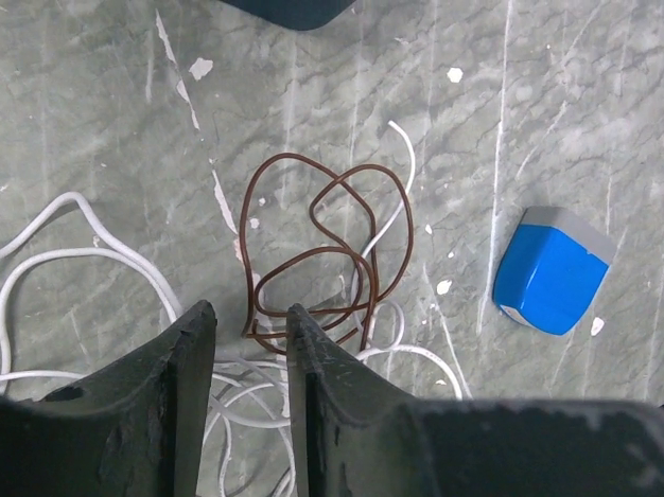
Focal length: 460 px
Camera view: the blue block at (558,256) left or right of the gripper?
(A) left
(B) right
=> (B)
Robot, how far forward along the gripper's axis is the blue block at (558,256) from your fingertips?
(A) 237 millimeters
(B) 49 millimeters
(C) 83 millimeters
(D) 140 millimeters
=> (B)
